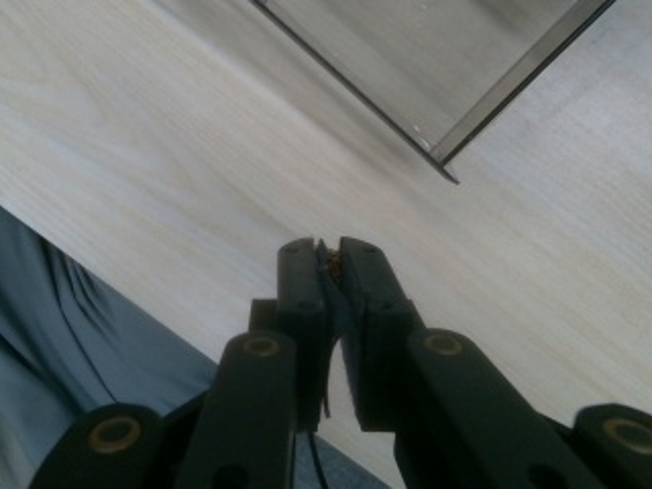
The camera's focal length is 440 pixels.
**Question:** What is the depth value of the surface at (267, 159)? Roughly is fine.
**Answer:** about 18cm

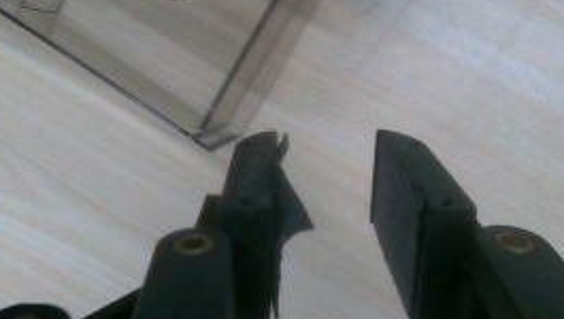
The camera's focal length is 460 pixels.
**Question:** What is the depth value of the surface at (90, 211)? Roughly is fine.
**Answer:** about 19cm

